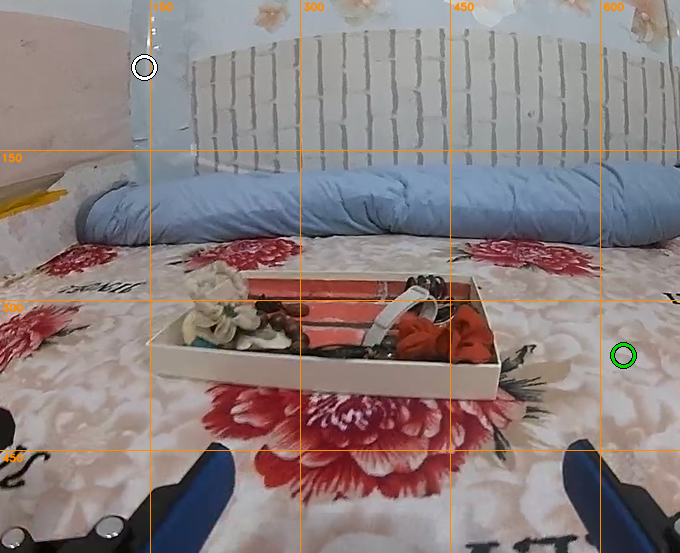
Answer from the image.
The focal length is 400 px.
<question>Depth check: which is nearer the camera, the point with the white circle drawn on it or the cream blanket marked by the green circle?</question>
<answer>The cream blanket marked by the green circle.</answer>
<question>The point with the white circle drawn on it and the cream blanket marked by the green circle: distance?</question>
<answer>About 67.0 inches.</answer>
